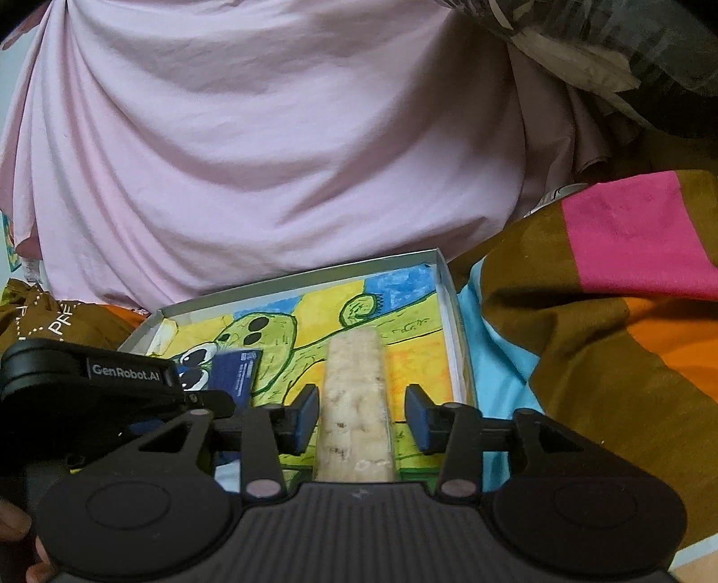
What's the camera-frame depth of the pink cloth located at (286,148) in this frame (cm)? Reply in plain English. The pink cloth located at (286,148) is at a depth of 32.6 centimeters.
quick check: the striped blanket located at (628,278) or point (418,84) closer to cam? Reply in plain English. Of the striped blanket located at (628,278) and point (418,84), the shallower in depth is the striped blanket located at (628,278).
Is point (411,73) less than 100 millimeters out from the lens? no
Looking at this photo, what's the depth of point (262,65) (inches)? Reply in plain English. The estimated depth of point (262,65) from the camera is 12.4 inches.
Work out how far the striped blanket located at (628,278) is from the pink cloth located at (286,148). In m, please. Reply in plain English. distance from the striped blanket located at (628,278) to the pink cloth located at (286,148) is roughly 0.334 meters
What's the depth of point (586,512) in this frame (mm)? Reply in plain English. The depth of point (586,512) is 41 millimeters.
